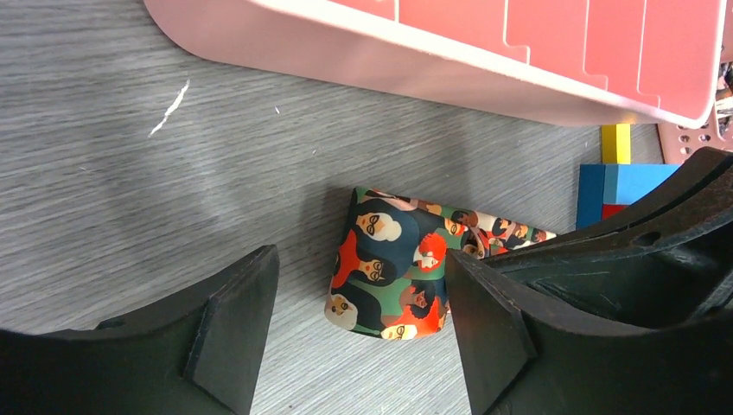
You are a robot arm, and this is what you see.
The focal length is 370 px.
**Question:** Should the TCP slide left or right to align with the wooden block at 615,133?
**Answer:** Right

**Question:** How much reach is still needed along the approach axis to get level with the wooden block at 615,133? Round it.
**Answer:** 17 centimetres

